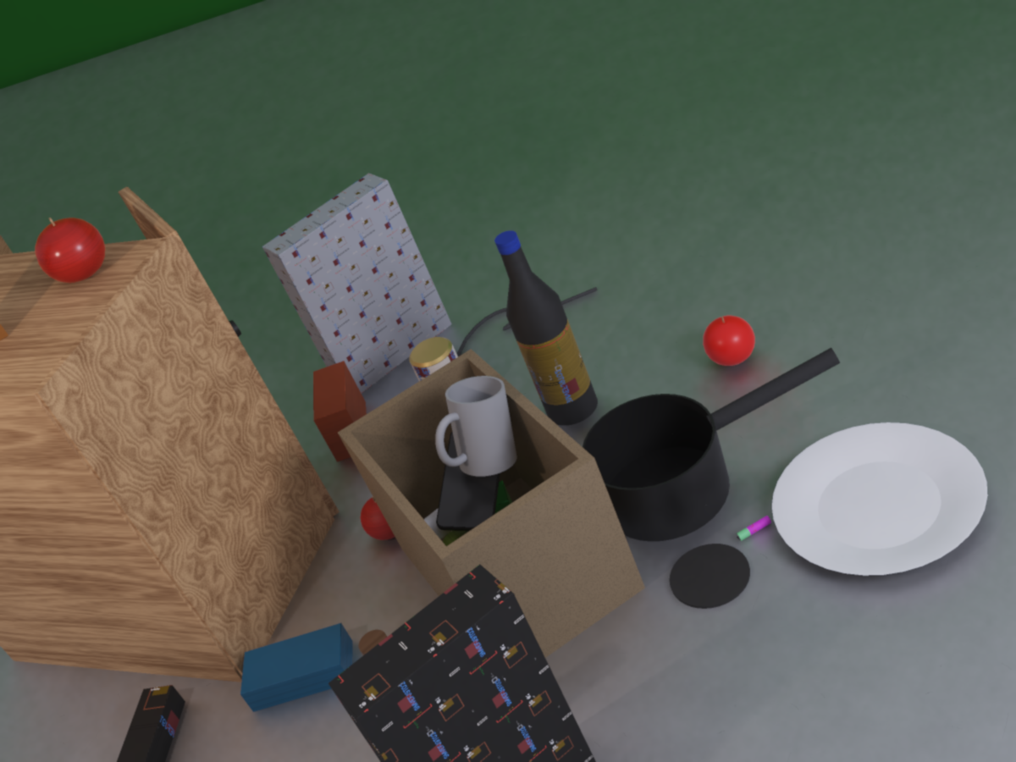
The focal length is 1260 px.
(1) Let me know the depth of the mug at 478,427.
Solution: 148 centimetres
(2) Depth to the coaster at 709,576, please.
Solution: 148 centimetres
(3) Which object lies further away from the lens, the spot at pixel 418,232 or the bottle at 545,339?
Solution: The spot at pixel 418,232
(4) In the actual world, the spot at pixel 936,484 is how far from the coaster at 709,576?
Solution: 29 centimetres
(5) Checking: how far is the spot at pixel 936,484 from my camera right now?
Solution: 147 centimetres
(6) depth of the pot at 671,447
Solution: 167 centimetres
